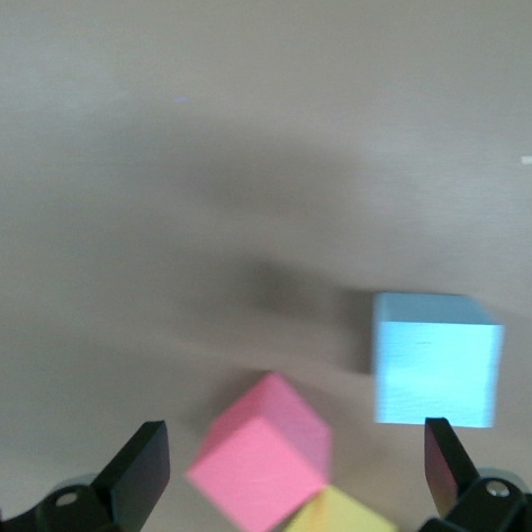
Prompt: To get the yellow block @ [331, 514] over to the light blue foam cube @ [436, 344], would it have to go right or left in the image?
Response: Right

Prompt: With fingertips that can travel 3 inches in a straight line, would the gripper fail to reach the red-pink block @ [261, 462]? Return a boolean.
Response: True

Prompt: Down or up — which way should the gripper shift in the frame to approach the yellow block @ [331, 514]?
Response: Down

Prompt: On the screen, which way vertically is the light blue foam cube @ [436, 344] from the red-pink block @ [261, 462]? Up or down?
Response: Up

